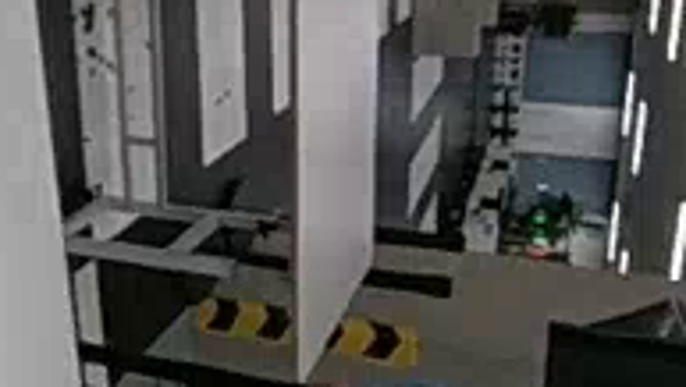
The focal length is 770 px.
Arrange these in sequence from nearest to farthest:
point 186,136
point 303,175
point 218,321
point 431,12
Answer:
point 303,175, point 186,136, point 218,321, point 431,12

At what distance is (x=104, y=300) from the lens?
7.035 ft

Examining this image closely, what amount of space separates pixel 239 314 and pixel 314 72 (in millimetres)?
1587

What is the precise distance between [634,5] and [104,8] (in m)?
10.137

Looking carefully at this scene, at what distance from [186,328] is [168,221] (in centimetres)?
46.4

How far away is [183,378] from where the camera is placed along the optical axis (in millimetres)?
1871

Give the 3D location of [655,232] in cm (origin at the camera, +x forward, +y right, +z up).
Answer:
(920.2, 347.3, -41.7)

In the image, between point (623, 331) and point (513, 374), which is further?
point (513, 374)

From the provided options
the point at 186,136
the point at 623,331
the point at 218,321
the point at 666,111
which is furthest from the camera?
the point at 666,111

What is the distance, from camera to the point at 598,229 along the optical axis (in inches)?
434.38

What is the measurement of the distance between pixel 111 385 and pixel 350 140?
3.726 feet

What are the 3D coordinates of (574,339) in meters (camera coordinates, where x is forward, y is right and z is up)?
(1.743, 0.484, -0.308)

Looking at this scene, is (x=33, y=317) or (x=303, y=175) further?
(x=303, y=175)

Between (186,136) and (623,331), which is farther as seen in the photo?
(186,136)

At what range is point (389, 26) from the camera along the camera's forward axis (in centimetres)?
562.1

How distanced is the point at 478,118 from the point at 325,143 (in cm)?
1021.4

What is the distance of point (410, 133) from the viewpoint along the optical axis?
6.993 m

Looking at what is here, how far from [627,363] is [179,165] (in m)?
1.444

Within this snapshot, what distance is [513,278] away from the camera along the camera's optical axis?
300.9cm

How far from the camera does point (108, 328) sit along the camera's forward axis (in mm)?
2187

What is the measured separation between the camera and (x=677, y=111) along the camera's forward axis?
28.572ft

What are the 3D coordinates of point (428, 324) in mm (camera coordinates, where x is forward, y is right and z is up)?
(2791, 285, -455)

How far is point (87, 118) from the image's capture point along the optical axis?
1.940 metres
